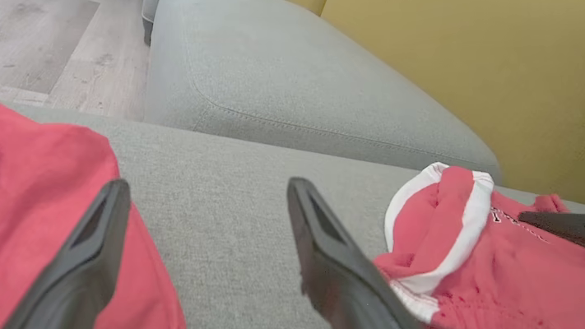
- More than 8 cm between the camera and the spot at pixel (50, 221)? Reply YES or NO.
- YES
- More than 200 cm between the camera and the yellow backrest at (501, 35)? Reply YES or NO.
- NO
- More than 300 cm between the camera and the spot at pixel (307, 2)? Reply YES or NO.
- NO
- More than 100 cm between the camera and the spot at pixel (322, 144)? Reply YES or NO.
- NO
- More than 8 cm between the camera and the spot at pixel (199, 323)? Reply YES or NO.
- YES
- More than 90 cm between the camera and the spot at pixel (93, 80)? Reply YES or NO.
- YES
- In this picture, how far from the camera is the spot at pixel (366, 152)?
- About 60.4 cm
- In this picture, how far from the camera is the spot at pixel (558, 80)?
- About 74.3 cm
